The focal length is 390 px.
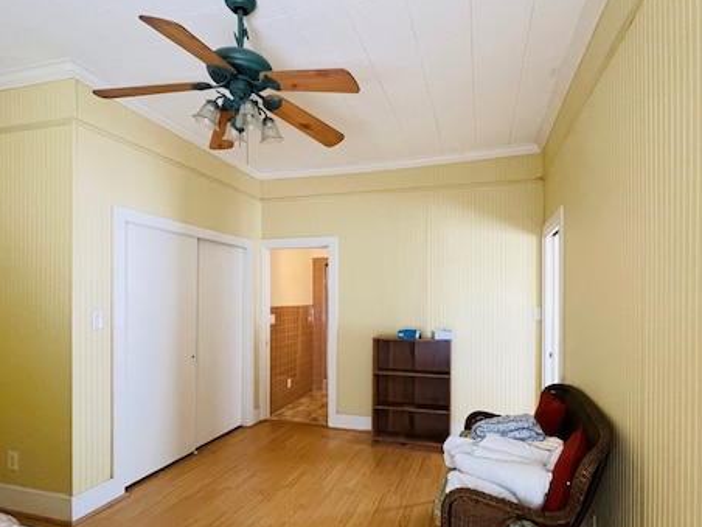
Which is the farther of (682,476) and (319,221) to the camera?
(319,221)

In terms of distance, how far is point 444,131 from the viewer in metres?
3.34

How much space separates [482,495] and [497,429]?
73 centimetres

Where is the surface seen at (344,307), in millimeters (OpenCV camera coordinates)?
(-61, 482, 4200)

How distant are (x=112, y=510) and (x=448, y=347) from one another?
2857 millimetres

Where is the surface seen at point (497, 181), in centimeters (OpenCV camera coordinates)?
(142, -77, 376)

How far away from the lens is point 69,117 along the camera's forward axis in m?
2.58

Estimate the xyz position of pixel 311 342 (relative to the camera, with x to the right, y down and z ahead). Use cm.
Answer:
(-57, 120, 580)

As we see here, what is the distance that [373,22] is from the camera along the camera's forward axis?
2.07 m

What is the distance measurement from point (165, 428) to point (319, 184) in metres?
2.75

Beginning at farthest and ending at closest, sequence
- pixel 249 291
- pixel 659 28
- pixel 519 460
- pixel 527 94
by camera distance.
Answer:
pixel 249 291 → pixel 527 94 → pixel 519 460 → pixel 659 28

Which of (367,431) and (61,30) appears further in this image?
(367,431)

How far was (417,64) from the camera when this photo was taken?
95.0 inches

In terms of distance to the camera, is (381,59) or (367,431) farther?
(367,431)

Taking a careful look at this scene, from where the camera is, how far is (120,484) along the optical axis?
273cm

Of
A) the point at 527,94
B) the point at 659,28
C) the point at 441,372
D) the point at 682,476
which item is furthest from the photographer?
the point at 441,372

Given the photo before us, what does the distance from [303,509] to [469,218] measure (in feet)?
9.40

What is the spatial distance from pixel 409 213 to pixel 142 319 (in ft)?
8.45

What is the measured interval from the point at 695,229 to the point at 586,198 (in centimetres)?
116

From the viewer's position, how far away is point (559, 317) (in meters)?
2.77

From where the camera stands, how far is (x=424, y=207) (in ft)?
13.1

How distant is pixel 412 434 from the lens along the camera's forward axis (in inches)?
146

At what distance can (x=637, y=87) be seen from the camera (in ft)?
4.83
